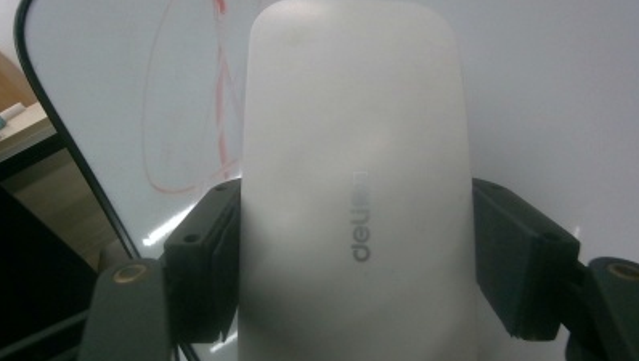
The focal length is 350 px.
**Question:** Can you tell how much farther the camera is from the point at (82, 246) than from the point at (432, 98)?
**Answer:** The gap is 126.5cm.

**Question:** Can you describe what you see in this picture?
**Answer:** A pale, rounded block with a brand name on it is between two dark gripper fingers, in front of a whiteboard with red marks on it.

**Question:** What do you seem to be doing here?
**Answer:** Probably wiping a whiteboard

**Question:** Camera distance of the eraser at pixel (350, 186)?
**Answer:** It's 8.8cm away.

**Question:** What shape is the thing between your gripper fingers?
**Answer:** A rectangle with rounded corners

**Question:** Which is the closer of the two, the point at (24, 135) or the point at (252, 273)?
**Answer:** Pretty sure it's the point at (252, 273).

